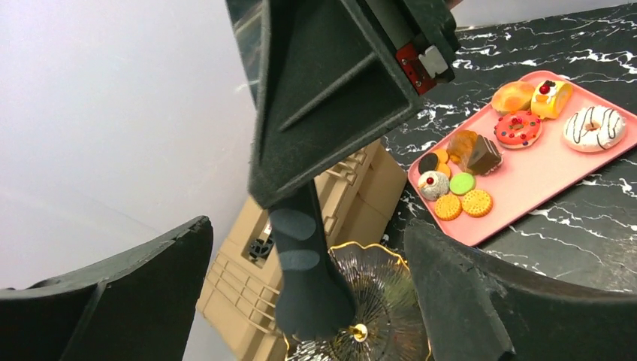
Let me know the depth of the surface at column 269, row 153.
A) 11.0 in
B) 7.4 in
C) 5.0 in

C)

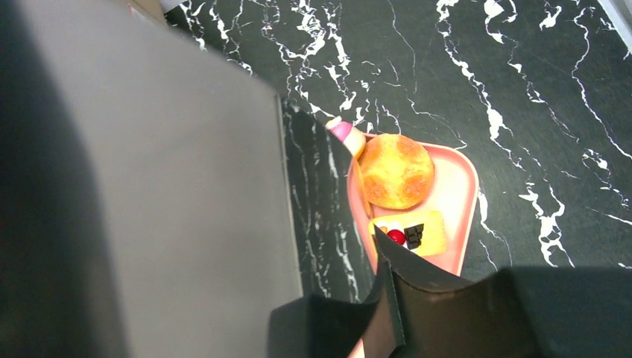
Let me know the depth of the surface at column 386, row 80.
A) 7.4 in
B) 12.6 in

B)

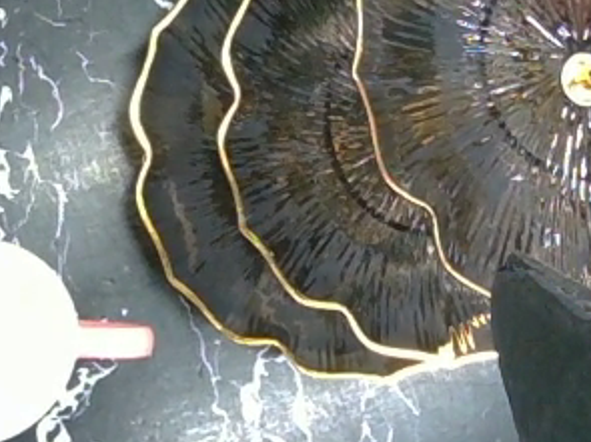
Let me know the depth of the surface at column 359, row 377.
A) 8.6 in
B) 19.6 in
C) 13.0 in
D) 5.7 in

B)

